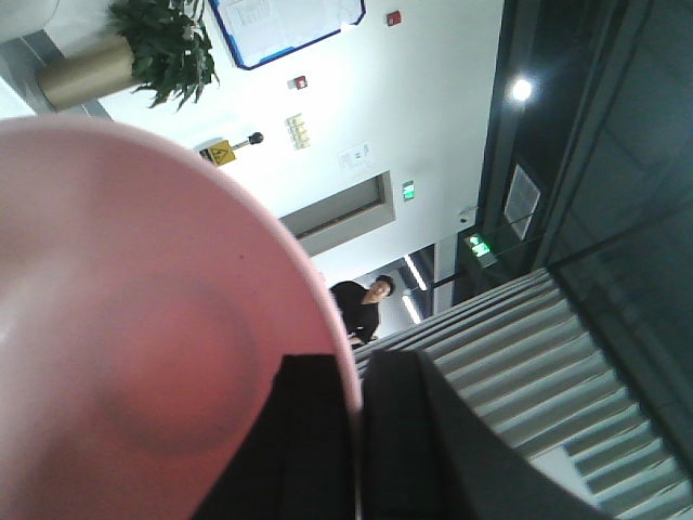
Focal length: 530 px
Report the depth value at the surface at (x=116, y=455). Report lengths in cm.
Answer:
16 centimeters
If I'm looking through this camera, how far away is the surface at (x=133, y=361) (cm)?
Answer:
16 centimeters
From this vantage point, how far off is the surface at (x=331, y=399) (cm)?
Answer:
9 centimeters
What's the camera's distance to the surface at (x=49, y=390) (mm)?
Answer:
153 millimeters
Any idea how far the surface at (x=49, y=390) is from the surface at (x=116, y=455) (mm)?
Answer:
27 millimeters
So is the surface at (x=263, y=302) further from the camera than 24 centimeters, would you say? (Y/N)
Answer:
N
